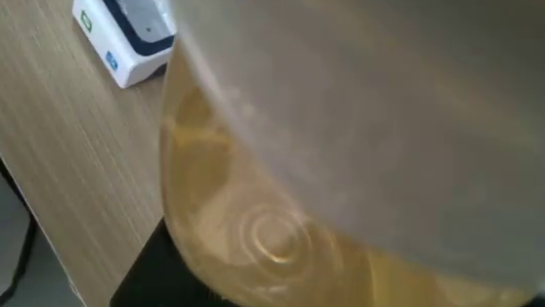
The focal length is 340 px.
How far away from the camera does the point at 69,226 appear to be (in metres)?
0.32

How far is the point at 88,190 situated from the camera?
0.33 metres

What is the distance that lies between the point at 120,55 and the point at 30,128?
107 mm

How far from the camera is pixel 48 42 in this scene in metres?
0.34

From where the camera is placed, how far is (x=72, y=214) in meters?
0.32

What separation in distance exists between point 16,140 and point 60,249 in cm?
10.7

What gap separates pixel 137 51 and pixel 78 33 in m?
0.09

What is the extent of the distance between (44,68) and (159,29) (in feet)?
0.39

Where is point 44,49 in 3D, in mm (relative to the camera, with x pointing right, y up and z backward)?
(-227, 103, -341)

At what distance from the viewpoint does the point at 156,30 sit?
338 mm

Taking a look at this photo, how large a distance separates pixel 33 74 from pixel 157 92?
0.378 ft

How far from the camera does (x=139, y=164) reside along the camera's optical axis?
36.0 cm

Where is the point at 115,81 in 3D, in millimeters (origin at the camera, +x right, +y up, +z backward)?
(-169, 78, -366)

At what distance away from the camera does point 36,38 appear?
34.0 centimetres

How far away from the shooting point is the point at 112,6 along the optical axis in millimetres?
325

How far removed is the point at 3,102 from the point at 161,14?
16.6 centimetres

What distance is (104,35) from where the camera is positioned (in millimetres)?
328

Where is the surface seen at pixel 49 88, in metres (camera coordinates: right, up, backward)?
(-0.218, 0.064, -0.335)
